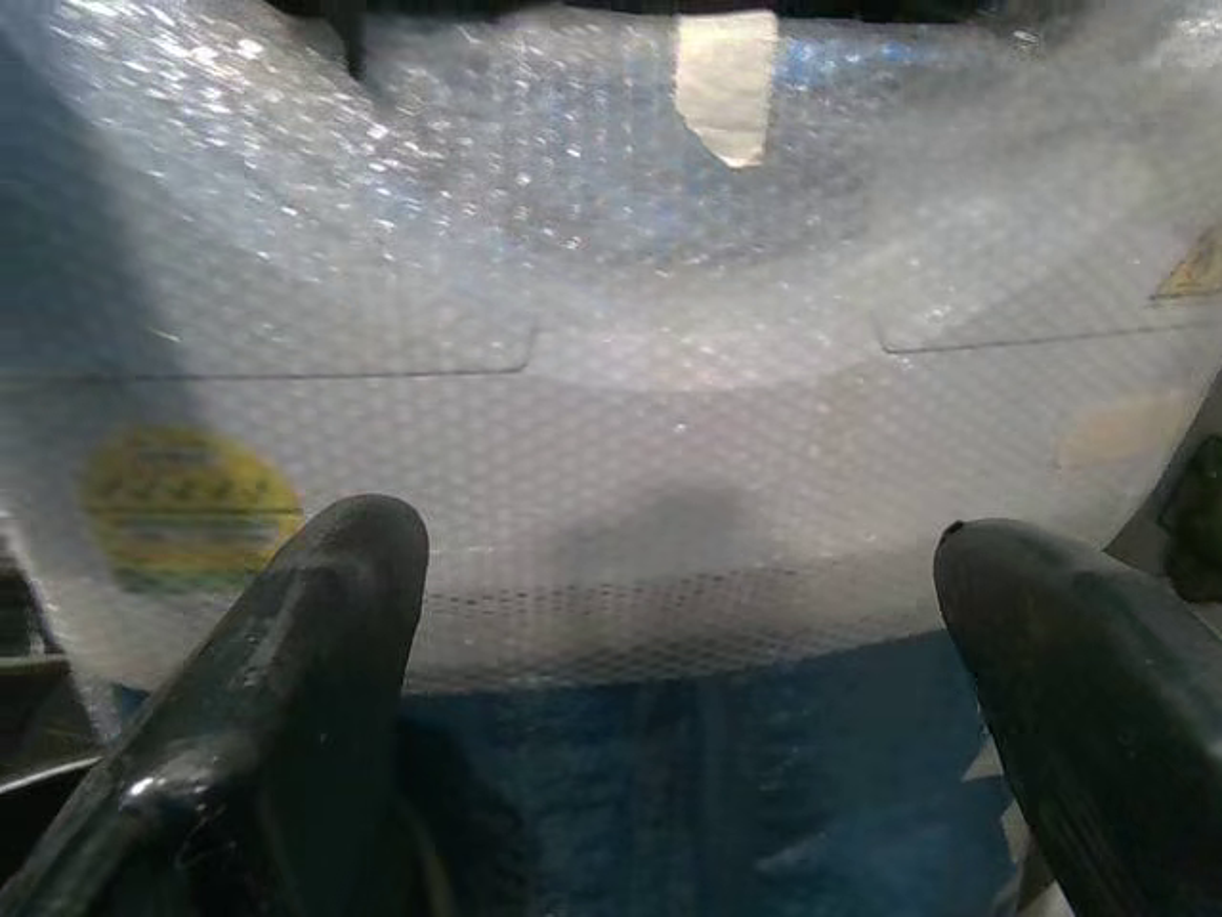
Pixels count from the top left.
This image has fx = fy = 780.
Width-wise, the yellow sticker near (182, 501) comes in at 0.082 metres.
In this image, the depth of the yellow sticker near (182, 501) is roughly 0.299 metres.
